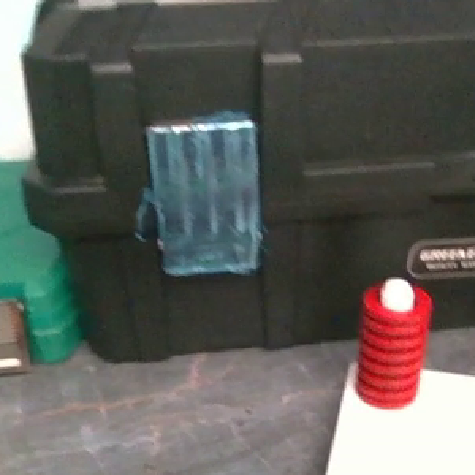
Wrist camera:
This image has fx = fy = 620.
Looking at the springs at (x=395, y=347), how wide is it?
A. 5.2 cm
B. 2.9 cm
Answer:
B. 2.9 cm
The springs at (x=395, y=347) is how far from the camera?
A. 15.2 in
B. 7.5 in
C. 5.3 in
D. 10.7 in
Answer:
D. 10.7 in
